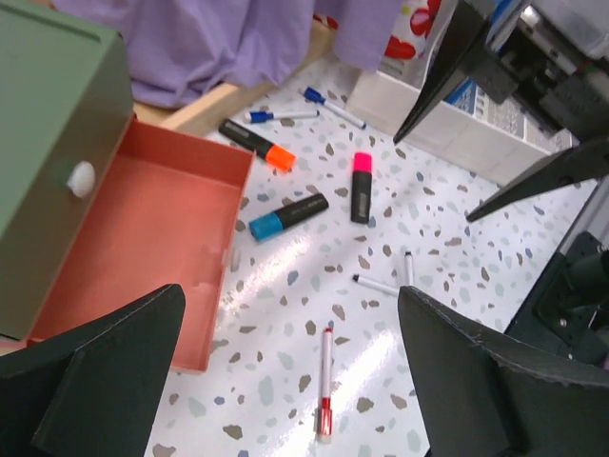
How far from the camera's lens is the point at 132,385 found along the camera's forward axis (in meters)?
0.104

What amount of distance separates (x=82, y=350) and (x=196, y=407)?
0.308 metres

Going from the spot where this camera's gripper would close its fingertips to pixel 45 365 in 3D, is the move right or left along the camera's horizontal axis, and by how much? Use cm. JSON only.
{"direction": "left", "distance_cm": 4.3}

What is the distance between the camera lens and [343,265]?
455 mm

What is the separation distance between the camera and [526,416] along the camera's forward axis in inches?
2.47

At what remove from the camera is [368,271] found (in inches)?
18.14

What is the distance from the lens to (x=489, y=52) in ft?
0.826

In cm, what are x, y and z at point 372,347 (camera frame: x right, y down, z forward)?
(7.0, 13.1, 42.1)

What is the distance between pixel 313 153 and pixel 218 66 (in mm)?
163

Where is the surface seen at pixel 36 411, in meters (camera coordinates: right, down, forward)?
(-0.050, 0.033, 0.067)

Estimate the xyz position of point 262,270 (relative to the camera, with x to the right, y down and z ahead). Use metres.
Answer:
(-0.055, 0.045, 0.424)

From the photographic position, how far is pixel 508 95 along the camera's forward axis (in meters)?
0.270

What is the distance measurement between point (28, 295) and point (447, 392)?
21.9 centimetres

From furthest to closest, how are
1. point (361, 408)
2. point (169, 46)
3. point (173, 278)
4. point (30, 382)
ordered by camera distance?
1. point (169, 46)
2. point (361, 408)
3. point (173, 278)
4. point (30, 382)

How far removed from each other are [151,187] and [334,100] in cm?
33.1

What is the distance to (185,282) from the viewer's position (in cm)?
31.9

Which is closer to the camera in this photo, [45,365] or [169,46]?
[45,365]

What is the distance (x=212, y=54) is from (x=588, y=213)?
63.0 cm

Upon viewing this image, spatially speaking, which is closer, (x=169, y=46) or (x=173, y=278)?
(x=173, y=278)

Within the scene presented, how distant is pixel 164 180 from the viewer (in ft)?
1.151

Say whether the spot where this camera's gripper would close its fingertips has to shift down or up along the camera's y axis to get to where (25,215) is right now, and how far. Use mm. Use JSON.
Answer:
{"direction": "up", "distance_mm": 32}

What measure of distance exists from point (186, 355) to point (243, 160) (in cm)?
17.2

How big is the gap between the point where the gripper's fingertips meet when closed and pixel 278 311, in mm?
270

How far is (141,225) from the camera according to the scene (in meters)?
0.327

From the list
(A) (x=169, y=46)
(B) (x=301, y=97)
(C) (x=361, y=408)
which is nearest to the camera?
(C) (x=361, y=408)

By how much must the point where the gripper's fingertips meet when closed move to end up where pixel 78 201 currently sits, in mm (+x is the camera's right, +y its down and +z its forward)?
(-140, -44, 86)

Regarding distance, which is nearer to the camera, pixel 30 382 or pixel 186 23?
pixel 30 382
